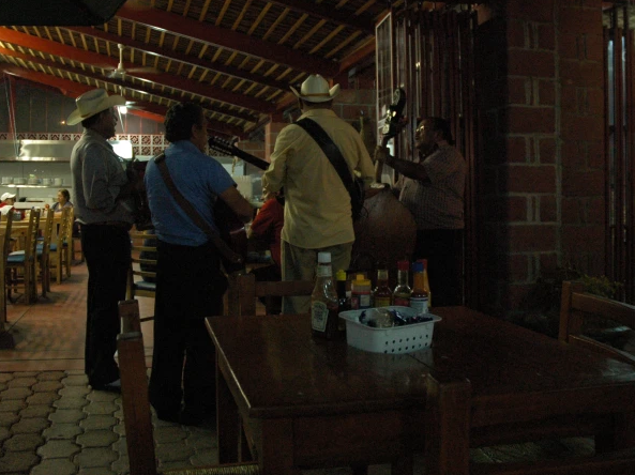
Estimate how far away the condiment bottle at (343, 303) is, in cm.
164.3
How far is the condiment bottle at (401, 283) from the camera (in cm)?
170.7
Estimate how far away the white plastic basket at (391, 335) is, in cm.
140.1
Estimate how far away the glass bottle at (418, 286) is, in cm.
162.7
